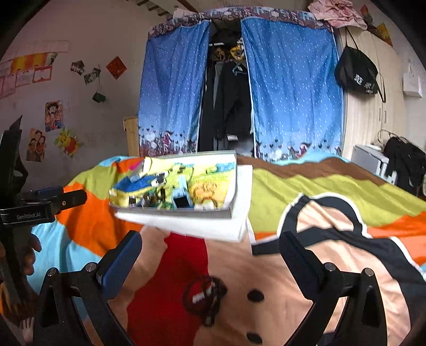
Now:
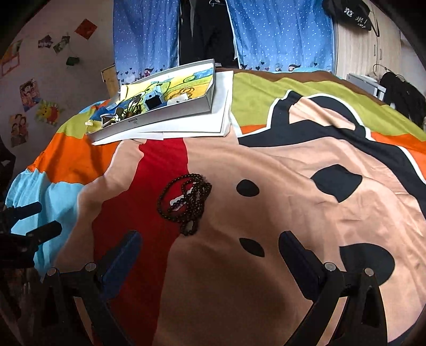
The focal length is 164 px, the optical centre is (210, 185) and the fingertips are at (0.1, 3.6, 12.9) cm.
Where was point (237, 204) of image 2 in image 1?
[246, 306]
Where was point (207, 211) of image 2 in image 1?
[223, 309]
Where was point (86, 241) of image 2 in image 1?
[121, 319]
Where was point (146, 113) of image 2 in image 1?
[173, 210]
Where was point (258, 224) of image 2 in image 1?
[262, 324]
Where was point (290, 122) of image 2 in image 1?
[297, 230]
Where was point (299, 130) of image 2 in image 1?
[303, 237]
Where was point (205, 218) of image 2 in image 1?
[220, 314]
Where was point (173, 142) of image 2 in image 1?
[195, 240]
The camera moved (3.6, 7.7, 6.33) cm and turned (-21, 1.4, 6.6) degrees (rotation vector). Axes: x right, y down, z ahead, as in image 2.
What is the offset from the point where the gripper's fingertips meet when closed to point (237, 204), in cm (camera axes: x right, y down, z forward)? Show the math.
Match in image 1: (246, 306)
Lens distortion: too large to triangulate
Estimated depth ≈ 18.6 cm
Right of the camera = (x − centre x) × depth / focal length = (237 − 210) × 18.6 / 164 = 3.1 cm
Down from the camera = (y − centre y) × depth / focal length = (204 − 185) × 18.6 / 164 = 2.2 cm
From the fingertips = (right, down, depth) − fingertips = (3.1, 2.2, 18.6) − (0.1, 3.6, 12.9) = (3.0, -1.4, 5.7) cm
Between the fingers? no
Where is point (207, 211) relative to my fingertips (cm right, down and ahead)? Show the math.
Match in image 1: (223, 309)
Lens distortion: too large to triangulate
Estimated depth ≈ 19.6 cm
Right of the camera = (x − centre x) × depth / focal length = (207 − 210) × 19.6 / 164 = -0.4 cm
Down from the camera = (y − centre y) × depth / focal length = (211 − 185) × 19.6 / 164 = 3.1 cm
From the fingertips = (right, down, depth) − fingertips = (-0.4, 3.1, 19.6) − (0.1, 3.6, 12.9) = (-0.5, -0.5, 6.7) cm
Between the fingers? no
